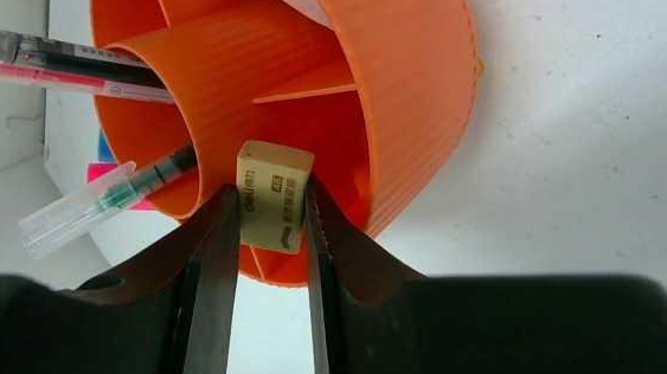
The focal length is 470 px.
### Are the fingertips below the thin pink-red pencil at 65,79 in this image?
Yes.

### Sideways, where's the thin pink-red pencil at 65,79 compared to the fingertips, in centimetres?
Left by 6.4 centimetres.

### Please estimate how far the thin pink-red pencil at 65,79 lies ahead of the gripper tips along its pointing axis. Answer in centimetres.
2.3 centimetres.

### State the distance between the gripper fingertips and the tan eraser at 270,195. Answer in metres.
0.012 metres.

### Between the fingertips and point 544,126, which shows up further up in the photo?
Point 544,126.

